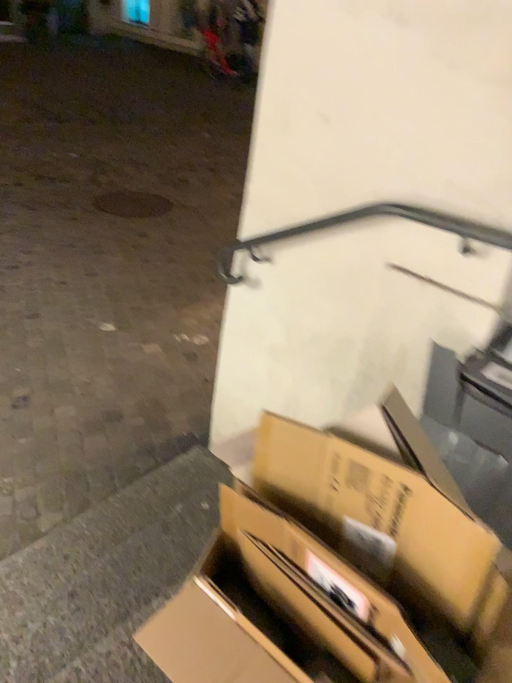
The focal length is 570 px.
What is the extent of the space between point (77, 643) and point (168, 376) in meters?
1.70

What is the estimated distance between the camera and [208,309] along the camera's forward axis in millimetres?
3633

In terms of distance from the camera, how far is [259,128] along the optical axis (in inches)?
66.9

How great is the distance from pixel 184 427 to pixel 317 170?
1.46 metres

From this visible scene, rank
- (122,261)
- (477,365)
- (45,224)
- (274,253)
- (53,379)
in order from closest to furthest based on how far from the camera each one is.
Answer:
(477,365)
(274,253)
(53,379)
(122,261)
(45,224)

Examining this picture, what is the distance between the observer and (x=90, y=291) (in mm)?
3799

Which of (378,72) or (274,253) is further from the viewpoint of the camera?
(274,253)

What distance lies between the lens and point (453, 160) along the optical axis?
1.35 metres

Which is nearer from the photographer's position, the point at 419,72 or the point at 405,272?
the point at 419,72

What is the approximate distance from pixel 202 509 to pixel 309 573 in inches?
44.4

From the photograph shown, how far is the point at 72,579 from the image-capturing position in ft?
5.60

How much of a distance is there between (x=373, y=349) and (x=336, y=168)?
53cm

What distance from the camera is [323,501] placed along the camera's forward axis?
98 cm

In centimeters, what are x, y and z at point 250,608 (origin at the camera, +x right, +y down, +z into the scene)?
(-1, 50, 103)

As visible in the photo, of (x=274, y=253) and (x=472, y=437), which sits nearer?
(x=472, y=437)

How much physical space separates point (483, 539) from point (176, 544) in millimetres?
1266

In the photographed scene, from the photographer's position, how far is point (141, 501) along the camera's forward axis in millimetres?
2117

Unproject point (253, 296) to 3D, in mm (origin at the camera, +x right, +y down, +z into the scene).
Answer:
(-6, -131, 1951)

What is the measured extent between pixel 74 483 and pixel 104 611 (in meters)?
0.82

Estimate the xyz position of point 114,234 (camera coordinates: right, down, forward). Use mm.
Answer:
(-1199, -848, 4836)

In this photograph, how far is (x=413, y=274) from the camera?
1.49m

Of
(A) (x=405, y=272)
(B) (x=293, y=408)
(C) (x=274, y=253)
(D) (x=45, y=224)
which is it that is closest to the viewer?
(A) (x=405, y=272)

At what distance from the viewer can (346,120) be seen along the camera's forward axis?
152 centimetres
